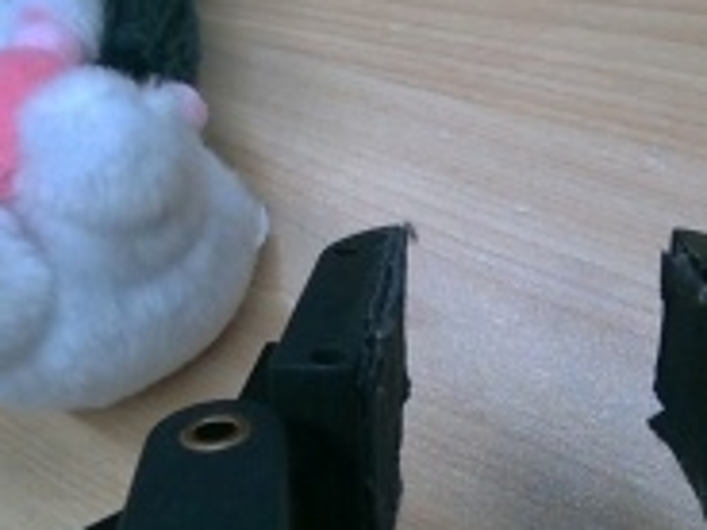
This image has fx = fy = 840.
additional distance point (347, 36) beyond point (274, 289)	3.4 centimeters
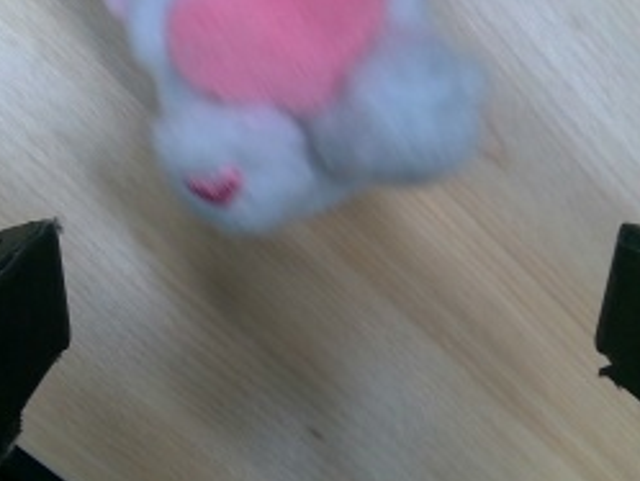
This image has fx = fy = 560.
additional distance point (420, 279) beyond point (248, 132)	5.6 centimeters
